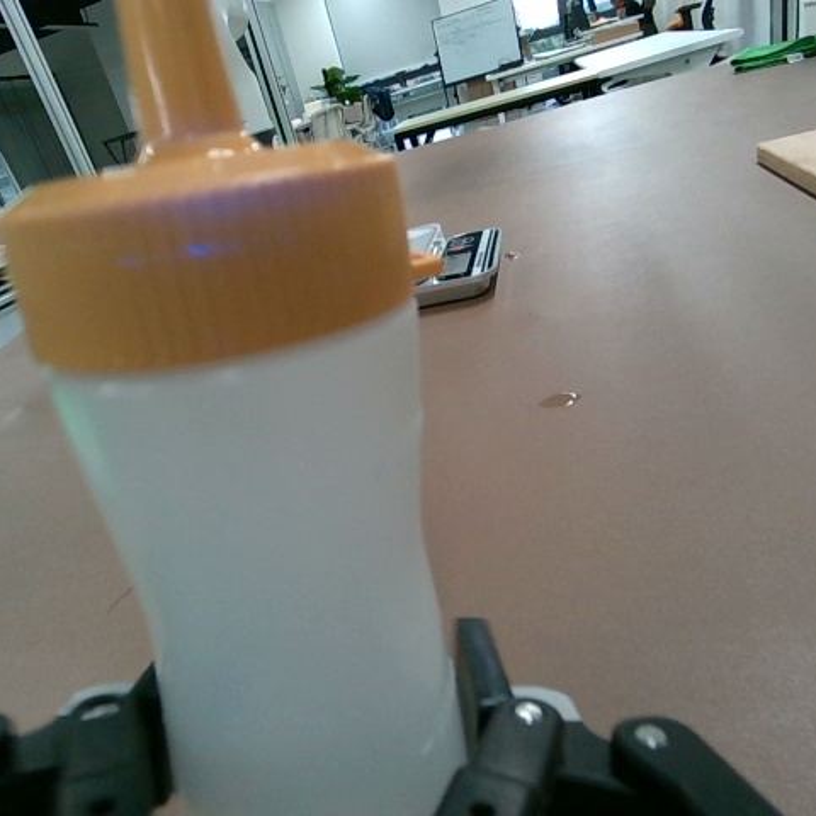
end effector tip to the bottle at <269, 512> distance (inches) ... 3.2
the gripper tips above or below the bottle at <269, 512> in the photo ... below
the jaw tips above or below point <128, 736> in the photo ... above
